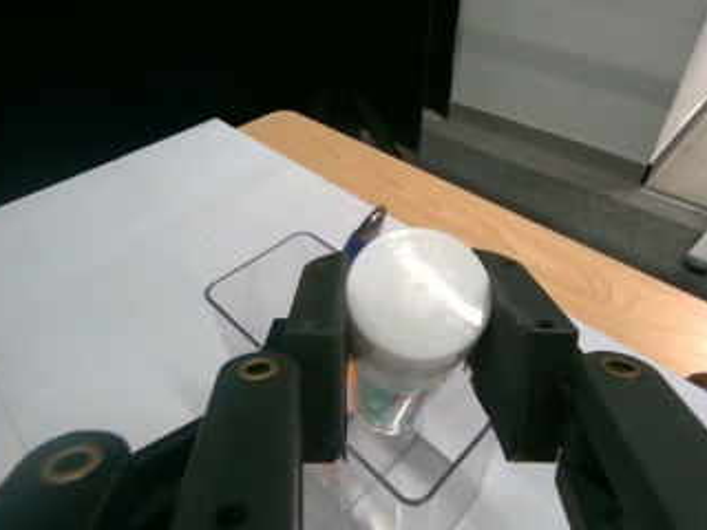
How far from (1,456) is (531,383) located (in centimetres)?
31.2

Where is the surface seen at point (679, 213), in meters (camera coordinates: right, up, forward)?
(0.974, 0.155, 1.399)

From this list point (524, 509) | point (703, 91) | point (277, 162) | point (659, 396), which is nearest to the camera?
point (659, 396)

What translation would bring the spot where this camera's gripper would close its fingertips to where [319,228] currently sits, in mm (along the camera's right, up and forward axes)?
(-41, 38, 300)

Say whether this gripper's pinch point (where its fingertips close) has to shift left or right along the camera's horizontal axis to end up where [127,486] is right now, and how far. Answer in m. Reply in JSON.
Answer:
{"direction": "left", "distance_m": 0.039}

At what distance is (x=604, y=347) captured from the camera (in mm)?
302

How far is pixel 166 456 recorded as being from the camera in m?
0.065

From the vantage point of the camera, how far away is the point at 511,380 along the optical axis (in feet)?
0.261

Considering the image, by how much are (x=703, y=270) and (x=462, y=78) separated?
105.6cm

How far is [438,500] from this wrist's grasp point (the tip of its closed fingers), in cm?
10.2

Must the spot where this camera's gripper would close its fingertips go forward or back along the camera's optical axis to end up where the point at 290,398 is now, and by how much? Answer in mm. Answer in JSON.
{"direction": "back", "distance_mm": 48}

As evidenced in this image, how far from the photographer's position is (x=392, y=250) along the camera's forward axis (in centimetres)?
9.5

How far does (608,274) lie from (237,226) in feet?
1.015

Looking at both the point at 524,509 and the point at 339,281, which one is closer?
the point at 339,281

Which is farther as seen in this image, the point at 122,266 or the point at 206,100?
the point at 206,100

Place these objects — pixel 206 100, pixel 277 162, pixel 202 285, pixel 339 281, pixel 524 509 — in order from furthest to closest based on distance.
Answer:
pixel 206 100 > pixel 277 162 > pixel 202 285 > pixel 524 509 > pixel 339 281

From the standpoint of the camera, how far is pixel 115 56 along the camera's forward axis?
79.3 cm

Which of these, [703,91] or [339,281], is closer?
[339,281]

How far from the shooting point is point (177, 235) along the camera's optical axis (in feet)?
1.354

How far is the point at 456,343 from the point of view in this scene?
0.283 feet

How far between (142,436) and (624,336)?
0.320 metres

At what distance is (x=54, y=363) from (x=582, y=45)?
1.603m

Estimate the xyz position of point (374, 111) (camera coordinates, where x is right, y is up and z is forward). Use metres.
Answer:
(0.060, 0.433, 1.351)

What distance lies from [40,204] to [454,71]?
166.1 centimetres

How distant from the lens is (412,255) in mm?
94

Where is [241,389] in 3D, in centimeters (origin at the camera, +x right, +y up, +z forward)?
(-1.5, -1.7, 6.5)

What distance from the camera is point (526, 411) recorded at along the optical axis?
7.7 centimetres
